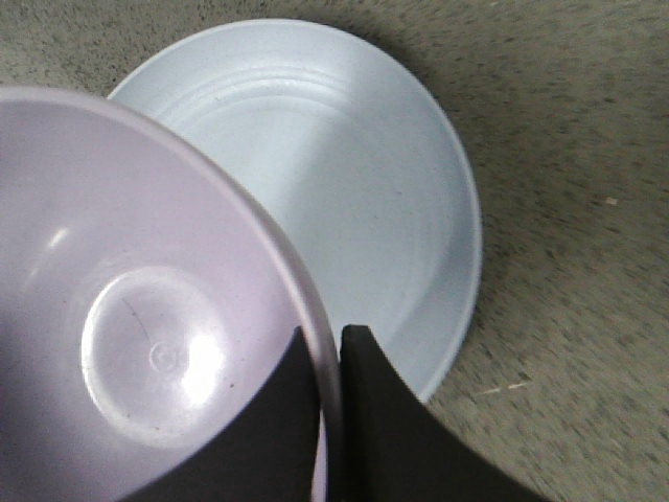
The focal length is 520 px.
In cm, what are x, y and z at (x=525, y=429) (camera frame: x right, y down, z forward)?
(8.2, 8.3, 22.3)

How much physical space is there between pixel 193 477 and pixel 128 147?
97 millimetres

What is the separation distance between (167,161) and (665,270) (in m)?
0.208

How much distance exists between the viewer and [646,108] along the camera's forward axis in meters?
0.236

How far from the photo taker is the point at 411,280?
23.0cm

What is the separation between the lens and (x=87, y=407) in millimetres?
162

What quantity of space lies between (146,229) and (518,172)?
17.0 cm

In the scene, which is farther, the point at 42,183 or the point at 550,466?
the point at 550,466

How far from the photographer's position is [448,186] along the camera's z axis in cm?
22.7

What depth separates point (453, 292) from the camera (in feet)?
0.717

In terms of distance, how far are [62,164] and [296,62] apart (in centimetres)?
14.6

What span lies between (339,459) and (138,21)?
29.4 cm

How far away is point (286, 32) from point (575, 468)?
237mm

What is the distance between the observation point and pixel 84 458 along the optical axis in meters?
0.157

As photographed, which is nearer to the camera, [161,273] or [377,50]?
[161,273]

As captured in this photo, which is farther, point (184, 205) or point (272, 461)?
point (184, 205)

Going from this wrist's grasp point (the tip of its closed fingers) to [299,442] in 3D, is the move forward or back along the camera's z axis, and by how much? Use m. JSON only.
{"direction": "back", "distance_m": 0.049}

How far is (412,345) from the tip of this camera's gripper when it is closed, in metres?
0.112

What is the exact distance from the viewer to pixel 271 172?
259 millimetres

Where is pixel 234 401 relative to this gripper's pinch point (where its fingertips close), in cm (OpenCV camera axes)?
(-2.9, 1.8, 3.0)

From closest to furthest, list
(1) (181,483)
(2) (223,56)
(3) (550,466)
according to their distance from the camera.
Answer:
(1) (181,483)
(3) (550,466)
(2) (223,56)

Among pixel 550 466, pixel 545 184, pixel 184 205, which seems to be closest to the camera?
pixel 184 205

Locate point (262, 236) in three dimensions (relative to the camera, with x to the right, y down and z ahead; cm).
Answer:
(-1.5, 0.0, 10.6)

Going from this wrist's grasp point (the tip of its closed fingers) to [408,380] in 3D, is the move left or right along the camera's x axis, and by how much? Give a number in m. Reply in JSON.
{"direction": "right", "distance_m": 0.032}

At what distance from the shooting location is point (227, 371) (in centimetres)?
15.3

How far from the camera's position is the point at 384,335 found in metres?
0.232

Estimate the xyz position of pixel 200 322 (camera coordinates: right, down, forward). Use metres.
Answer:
(-0.040, 0.026, 0.156)
